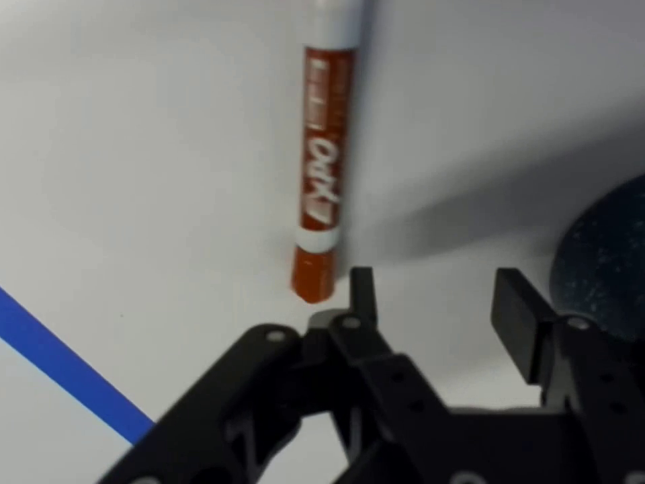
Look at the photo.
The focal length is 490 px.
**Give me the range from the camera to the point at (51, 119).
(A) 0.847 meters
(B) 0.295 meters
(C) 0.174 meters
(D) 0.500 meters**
C

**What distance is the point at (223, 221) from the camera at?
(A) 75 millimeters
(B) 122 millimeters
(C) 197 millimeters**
C

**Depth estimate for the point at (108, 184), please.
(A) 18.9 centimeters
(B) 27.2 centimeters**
A

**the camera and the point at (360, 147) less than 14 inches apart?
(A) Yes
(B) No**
A

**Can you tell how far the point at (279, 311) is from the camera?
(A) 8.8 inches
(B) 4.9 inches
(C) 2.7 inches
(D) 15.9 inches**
A

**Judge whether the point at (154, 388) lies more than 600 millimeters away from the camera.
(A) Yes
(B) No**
B

